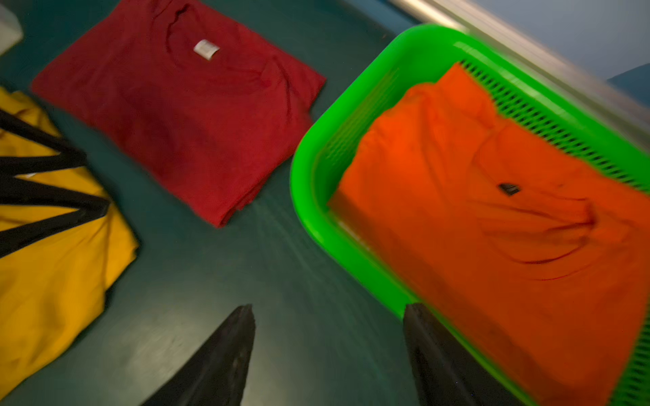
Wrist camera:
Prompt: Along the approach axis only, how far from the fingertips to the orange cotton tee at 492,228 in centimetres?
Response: Approx. 15.6 cm.

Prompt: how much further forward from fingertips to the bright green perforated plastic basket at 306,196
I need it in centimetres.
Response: Approx. 11.1 cm.

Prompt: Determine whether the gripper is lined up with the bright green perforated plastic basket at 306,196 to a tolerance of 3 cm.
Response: Yes.

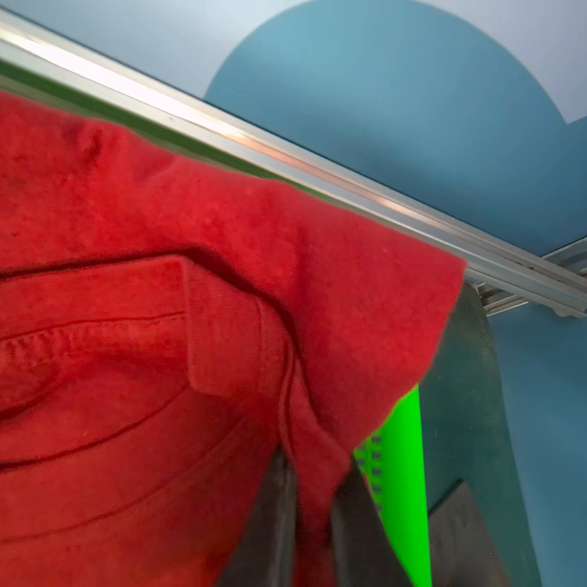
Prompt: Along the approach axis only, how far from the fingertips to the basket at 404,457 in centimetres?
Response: Approx. 5.7 cm.

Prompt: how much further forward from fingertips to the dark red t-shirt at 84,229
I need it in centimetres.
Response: Approx. 4.3 cm.

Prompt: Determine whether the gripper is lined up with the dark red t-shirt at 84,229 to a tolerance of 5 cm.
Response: No.

